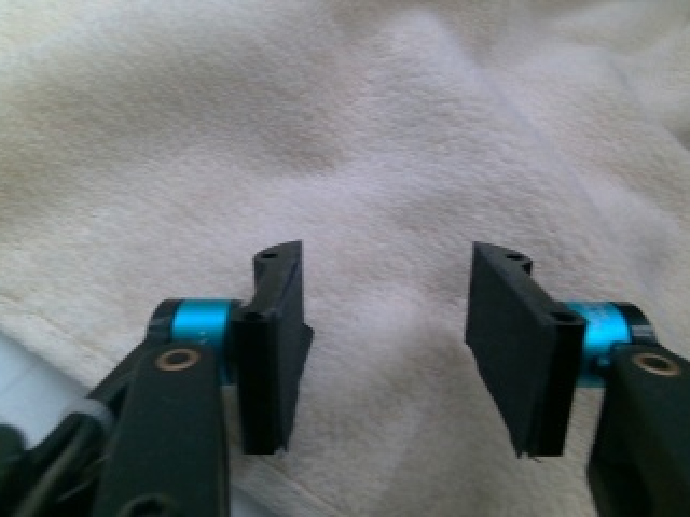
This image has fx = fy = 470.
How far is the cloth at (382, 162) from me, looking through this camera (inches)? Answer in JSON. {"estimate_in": 5.7}
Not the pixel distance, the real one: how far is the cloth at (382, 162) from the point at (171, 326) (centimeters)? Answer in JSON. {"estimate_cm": 8.9}
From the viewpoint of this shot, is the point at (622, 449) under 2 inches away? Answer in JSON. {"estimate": false}
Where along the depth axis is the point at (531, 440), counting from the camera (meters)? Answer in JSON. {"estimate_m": 0.072}
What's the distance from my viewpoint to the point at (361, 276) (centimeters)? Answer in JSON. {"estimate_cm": 11.4}
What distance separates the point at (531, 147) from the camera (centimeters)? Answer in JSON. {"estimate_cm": 15.0}
